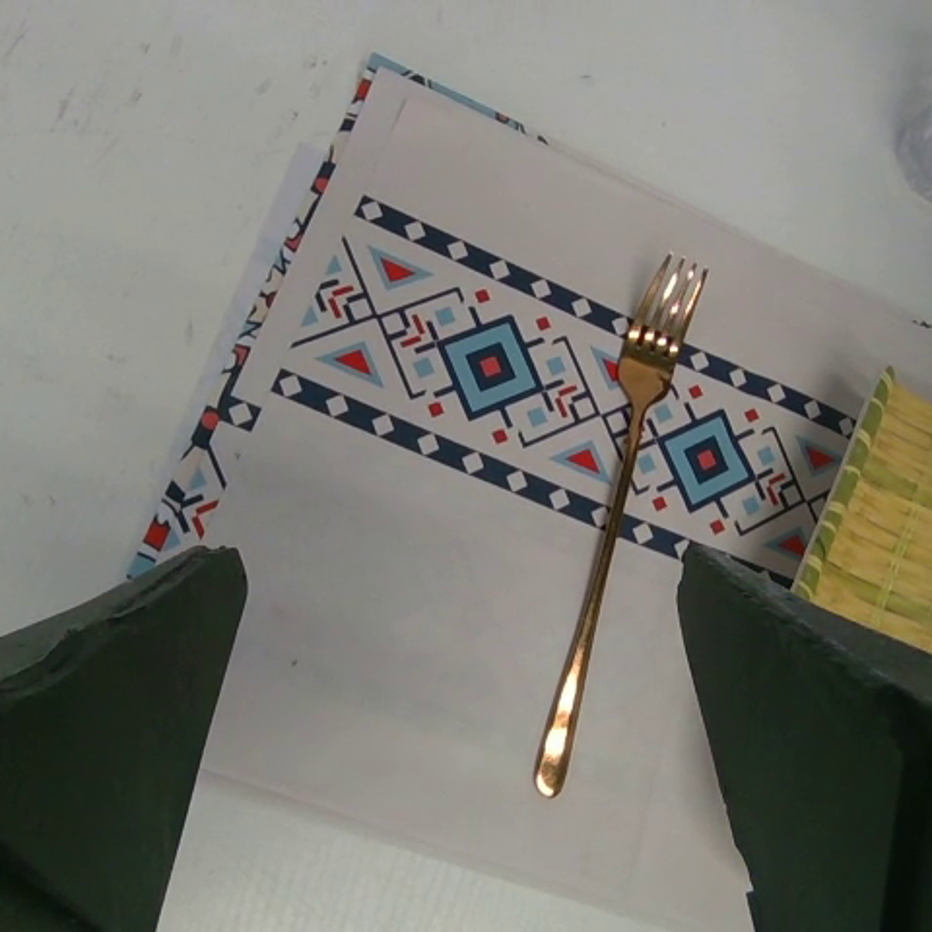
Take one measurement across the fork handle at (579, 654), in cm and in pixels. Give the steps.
True size: about 15.3 cm
Endpoints: (544, 794), (641, 408)
Size in the image = sqrt((641 - 544)^2 + (794 - 408)^2) = 398 px
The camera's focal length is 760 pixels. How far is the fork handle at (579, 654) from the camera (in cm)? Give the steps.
Distance = focal length * true size / size in the image = 760 * 15.3 / 398 = 29.2 cm
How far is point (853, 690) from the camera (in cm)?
8.3
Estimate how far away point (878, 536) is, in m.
0.300
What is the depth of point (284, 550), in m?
0.271
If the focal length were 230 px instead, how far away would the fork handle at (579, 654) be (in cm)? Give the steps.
Distance = focal length * true size / size in the image = 230 * 15.3 / 398 = 8.8 cm
